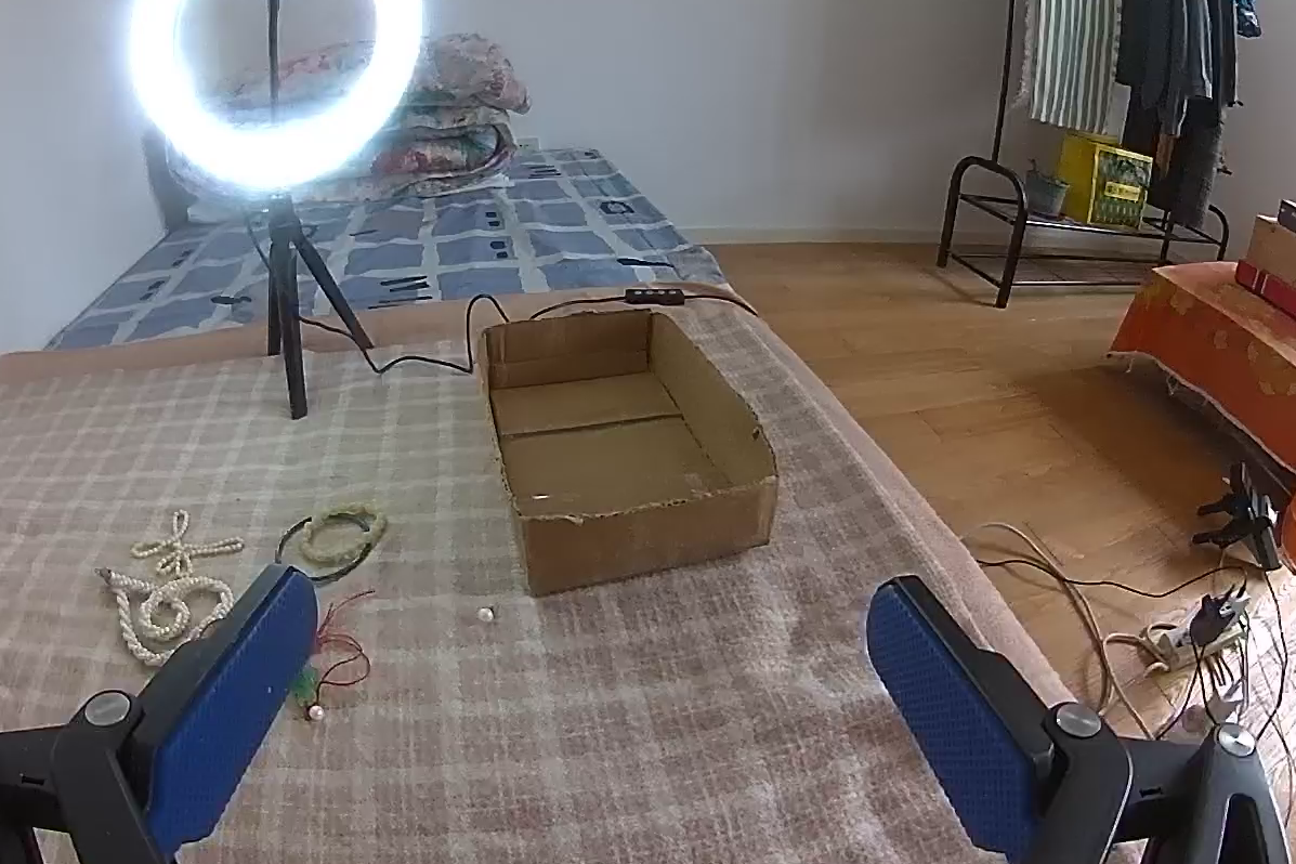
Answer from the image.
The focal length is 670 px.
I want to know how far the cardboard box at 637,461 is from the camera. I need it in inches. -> Close to 19.8 in.
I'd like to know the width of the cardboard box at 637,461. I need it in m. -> It measures about 0.190 m.
